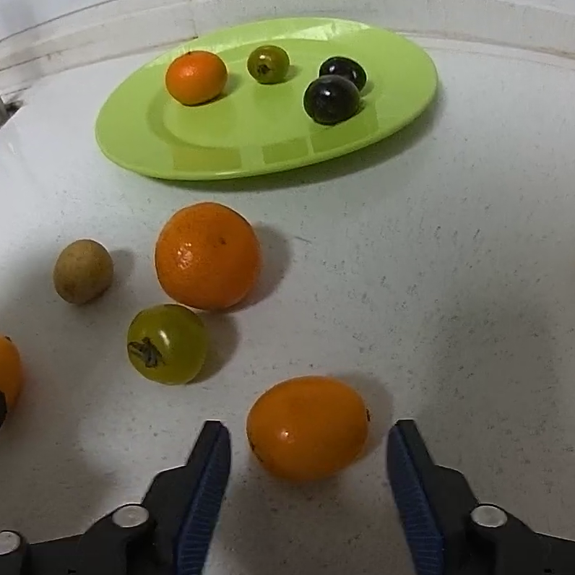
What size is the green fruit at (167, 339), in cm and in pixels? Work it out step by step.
True span ≈ 2.7 cm
Edge pixels: (167, 304), (167, 385)
Apparent span = 385 − 304 = 81 px
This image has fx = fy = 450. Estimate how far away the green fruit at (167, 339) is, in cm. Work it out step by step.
Depth = focal length × true span ÷ apparent span = 450 × 2.7 ÷ 81 = 15.0 cm
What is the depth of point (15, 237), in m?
0.22
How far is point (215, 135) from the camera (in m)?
0.24
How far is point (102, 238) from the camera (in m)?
0.21
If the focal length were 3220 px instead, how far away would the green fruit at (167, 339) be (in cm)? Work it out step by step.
Depth = focal length × true span ÷ apparent span = 3220 × 2.7 ÷ 81 = 107.3 cm
